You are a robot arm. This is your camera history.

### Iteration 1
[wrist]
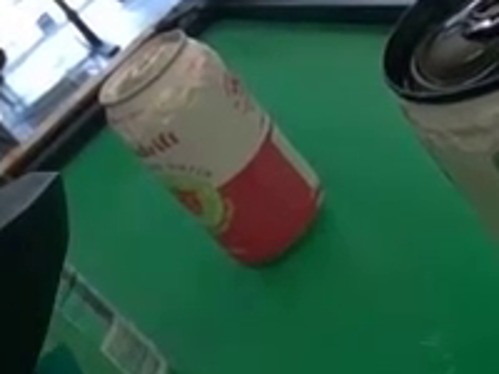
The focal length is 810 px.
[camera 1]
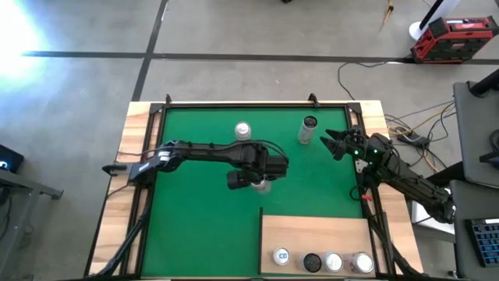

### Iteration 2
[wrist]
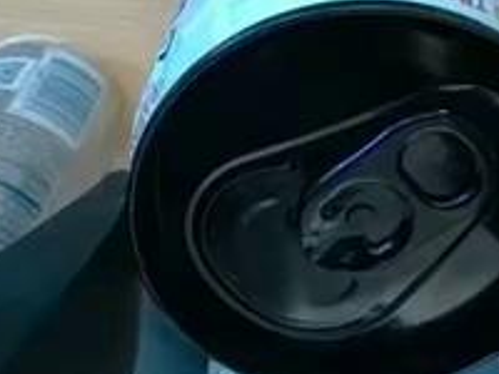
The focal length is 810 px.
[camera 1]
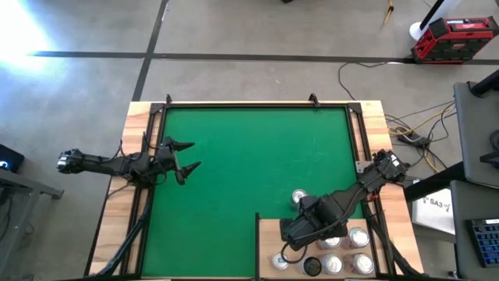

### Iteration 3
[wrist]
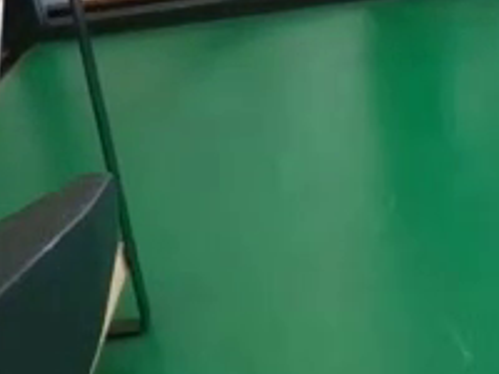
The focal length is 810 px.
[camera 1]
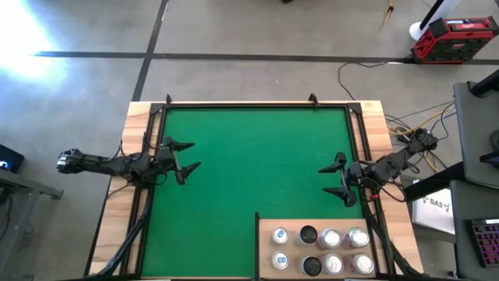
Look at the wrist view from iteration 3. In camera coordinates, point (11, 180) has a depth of 0.564 metres.
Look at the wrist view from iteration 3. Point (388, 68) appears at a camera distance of 0.588 metres.
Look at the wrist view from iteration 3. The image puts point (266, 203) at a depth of 0.465 metres.
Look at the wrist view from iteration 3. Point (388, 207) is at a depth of 0.438 metres.
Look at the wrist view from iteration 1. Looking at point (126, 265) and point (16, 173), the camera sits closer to point (126, 265).
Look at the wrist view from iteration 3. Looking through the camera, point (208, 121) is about 0.564 metres away.
